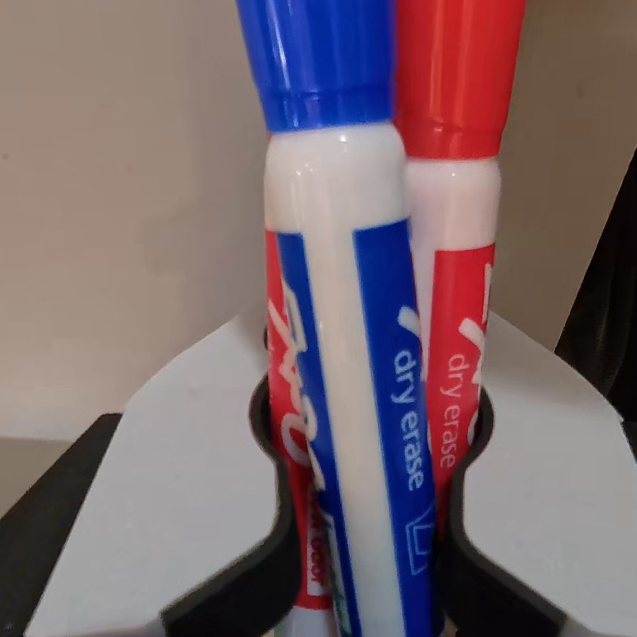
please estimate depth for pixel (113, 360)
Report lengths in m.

The camera is 0.20 metres from pixel (113, 360).

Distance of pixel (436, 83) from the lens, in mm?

The camera is 70 millimetres from pixel (436, 83).

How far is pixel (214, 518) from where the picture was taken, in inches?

It's roughly 3 inches from the lens.

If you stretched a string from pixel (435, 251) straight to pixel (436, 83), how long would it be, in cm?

Estimated: 2 centimetres.

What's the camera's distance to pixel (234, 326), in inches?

The depth is 5 inches.

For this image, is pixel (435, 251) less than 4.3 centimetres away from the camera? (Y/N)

N

